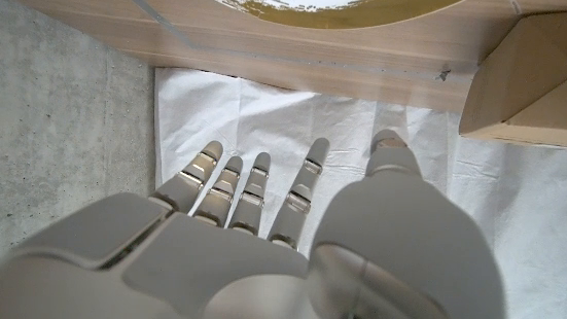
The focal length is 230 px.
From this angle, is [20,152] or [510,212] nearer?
[20,152]

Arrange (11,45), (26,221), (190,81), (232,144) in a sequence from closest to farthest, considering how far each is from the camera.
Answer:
(11,45) < (26,221) < (190,81) < (232,144)

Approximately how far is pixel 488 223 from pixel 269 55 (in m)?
0.734

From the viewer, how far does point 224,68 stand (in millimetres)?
545

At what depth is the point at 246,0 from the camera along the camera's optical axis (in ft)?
0.727

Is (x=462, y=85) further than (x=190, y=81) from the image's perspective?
No

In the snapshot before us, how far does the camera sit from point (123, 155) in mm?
581

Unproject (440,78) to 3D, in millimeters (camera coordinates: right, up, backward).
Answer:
(252, 119, -385)

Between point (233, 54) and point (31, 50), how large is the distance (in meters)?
0.316

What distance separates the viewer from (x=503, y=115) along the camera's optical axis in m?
0.210

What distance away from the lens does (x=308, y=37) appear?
0.311 meters

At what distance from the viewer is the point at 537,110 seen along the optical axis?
0.648ft

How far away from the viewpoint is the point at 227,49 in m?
0.409

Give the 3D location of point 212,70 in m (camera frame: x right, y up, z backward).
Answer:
(-0.181, 0.206, -0.583)

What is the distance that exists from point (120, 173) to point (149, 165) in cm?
11.7

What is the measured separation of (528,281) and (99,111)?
3.898 feet

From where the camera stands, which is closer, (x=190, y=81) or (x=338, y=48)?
(x=338, y=48)

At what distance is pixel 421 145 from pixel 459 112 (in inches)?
4.58

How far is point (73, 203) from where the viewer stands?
45.3 centimetres

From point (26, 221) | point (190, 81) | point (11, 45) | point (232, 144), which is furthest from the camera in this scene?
point (232, 144)

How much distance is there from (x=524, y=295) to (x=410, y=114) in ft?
1.908

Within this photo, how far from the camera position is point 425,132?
65.8 cm

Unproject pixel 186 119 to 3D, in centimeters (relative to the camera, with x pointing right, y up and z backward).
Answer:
(-27.3, 10.2, -63.9)
